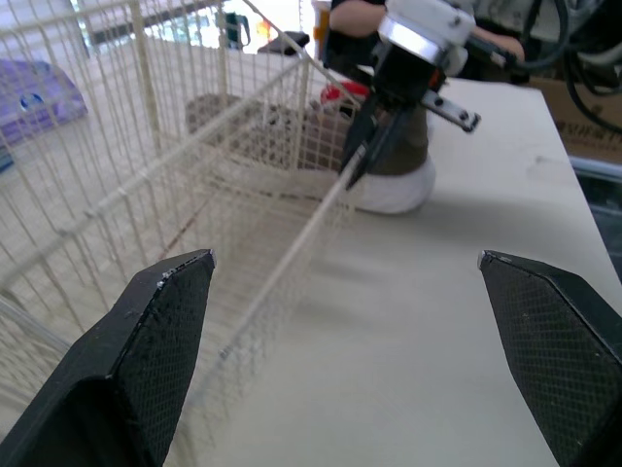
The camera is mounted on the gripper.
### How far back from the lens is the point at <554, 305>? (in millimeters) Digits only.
70

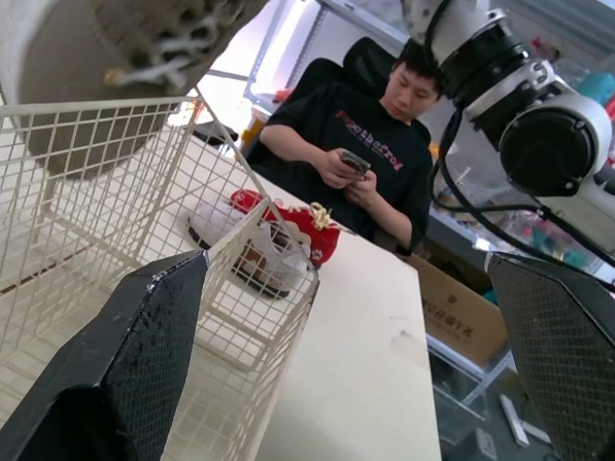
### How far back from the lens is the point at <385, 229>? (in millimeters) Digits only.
1135

